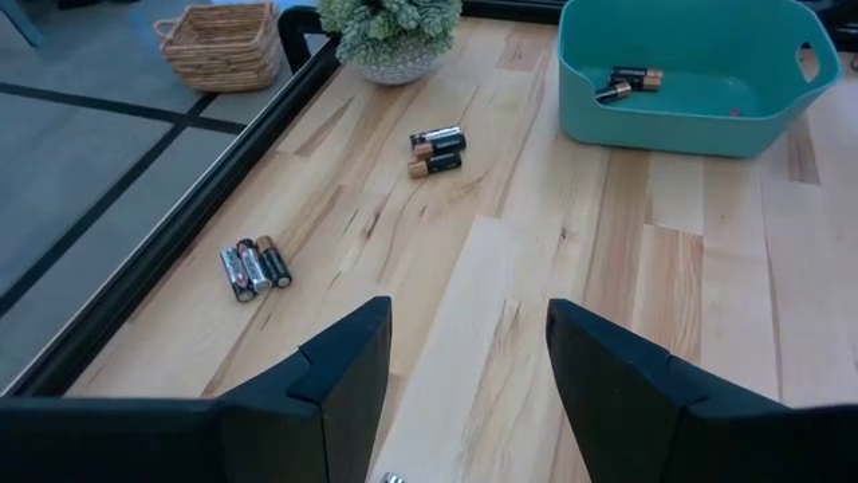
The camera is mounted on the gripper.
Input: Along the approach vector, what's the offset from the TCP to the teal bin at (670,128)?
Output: 10.8 inches
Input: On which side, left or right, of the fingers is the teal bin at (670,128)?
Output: Right
